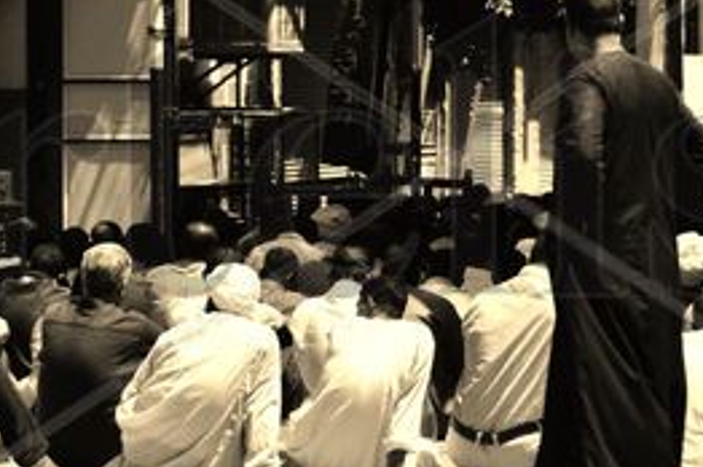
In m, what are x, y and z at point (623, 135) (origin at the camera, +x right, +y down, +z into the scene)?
(0.91, -0.33, 9.85)

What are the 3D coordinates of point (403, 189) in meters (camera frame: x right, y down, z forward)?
(0.41, -0.34, 22.87)

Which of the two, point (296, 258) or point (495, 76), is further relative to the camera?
point (495, 76)

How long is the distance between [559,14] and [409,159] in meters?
9.54

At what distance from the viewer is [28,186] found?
24.5 metres

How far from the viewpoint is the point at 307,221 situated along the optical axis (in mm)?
17131

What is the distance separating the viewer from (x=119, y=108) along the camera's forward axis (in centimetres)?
2439

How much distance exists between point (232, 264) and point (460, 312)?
1.02 meters

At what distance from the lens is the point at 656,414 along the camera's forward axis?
383 inches

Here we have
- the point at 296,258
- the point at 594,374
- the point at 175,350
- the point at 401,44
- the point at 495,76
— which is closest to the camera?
the point at 594,374

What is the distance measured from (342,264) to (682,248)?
1.49m

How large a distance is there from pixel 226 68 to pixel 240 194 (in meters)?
3.08

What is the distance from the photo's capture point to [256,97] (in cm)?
2824

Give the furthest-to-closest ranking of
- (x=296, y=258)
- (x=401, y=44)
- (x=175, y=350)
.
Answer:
(x=401, y=44) > (x=296, y=258) > (x=175, y=350)

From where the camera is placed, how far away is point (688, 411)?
36.8 feet

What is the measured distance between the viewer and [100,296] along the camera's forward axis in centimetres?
1194

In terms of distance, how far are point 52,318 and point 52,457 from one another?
0.56 m

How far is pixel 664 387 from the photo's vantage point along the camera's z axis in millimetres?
9777

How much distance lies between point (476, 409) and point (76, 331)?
5.36ft

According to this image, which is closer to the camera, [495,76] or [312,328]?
[312,328]

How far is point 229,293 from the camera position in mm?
12049

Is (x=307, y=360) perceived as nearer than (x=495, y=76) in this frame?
Yes

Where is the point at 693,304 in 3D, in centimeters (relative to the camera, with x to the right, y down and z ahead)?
(140, 29, 1207)
